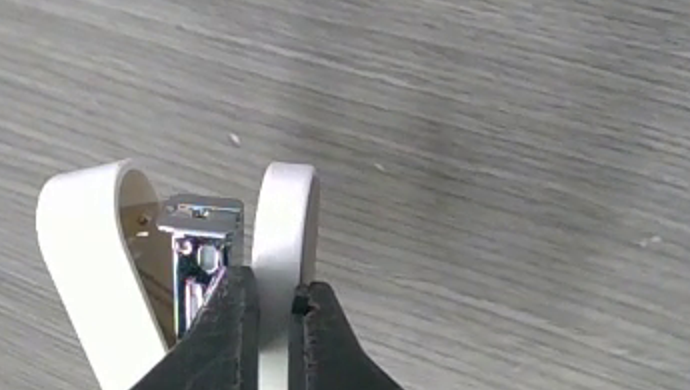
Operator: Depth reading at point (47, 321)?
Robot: 280 millimetres
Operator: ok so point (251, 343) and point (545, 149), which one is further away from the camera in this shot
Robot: Point (545, 149)
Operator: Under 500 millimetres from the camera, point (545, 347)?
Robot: Yes
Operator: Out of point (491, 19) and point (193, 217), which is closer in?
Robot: Point (193, 217)
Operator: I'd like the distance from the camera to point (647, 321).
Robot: 226 millimetres
